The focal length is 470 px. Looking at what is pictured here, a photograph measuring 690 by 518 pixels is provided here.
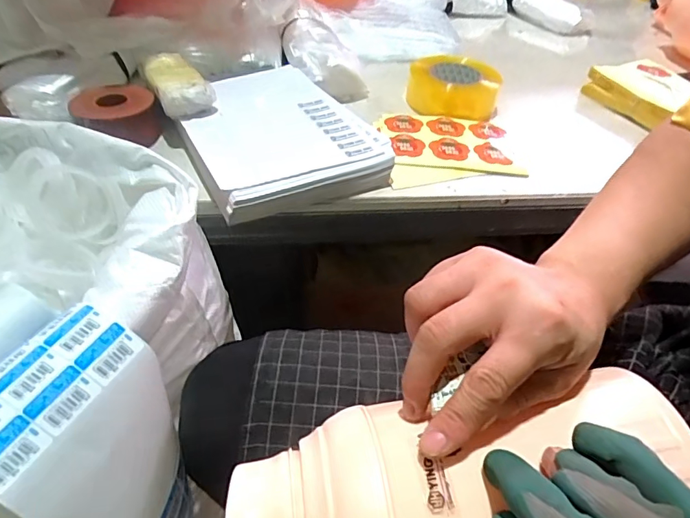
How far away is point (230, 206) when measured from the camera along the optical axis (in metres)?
0.486

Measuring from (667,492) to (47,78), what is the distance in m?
0.732

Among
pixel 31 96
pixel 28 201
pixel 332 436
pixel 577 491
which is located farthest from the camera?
pixel 31 96

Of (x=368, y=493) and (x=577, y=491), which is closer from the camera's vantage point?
(x=577, y=491)

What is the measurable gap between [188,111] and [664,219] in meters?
0.525

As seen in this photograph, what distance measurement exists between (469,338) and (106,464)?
0.239 meters

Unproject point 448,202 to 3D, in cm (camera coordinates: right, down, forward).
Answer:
(12.7, -6.9, 57.4)

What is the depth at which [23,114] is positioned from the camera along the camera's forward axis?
591 mm

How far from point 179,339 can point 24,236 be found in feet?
0.524

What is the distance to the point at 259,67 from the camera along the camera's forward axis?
750 mm

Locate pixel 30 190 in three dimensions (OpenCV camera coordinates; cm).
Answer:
(-28.0, -6.1, 41.5)

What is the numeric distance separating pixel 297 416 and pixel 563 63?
965mm

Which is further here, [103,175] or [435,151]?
[435,151]

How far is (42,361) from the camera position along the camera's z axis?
286mm

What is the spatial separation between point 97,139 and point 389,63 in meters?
0.570

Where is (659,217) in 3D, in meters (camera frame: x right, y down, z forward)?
(0.223, -0.029, 0.332)

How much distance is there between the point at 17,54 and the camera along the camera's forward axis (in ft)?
2.146

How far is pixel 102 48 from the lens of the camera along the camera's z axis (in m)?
0.700

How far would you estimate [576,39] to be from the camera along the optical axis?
1.000 meters

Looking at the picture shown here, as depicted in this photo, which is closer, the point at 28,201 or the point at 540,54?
the point at 28,201

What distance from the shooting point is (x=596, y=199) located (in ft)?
1.182

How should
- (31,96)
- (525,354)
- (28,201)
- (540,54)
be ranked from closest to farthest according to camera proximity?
(525,354), (28,201), (31,96), (540,54)

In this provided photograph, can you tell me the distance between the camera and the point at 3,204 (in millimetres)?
418
